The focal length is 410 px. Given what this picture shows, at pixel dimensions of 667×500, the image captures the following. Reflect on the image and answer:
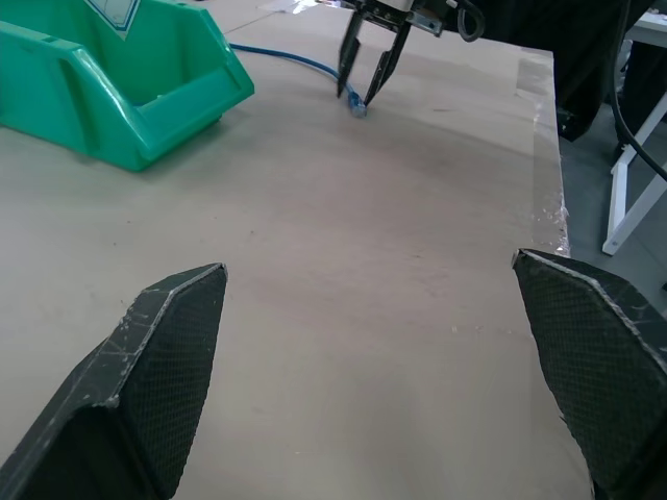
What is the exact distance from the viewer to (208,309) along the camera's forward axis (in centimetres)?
8.8

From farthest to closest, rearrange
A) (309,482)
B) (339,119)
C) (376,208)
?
(339,119), (376,208), (309,482)

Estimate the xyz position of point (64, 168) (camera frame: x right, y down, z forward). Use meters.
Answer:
(-0.169, -0.053, 0.256)

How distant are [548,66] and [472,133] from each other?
0.277 meters

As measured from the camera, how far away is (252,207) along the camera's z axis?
24.0cm

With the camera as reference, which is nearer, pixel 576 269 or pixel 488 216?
pixel 576 269

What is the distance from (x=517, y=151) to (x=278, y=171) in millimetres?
196

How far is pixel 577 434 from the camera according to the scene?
7.4cm

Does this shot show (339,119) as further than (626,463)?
Yes

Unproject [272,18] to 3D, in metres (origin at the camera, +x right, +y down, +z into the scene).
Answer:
(-0.085, -0.325, 0.567)

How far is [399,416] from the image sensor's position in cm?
14.9

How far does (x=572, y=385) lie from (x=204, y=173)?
239 mm

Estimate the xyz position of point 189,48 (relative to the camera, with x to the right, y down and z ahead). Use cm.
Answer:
(-10.5, -14.9, 29.7)

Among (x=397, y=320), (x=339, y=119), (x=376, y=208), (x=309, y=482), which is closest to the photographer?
(x=309, y=482)

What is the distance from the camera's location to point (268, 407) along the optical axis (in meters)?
0.148

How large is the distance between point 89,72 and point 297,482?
22.2cm

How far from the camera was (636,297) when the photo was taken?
0.226 ft

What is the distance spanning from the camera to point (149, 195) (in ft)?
0.792

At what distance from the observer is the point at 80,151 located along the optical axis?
0.256m

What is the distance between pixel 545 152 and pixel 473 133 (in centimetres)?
6.0

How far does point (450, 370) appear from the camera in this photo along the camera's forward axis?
0.167 metres

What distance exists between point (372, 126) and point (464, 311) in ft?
0.644

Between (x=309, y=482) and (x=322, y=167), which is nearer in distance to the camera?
(x=309, y=482)
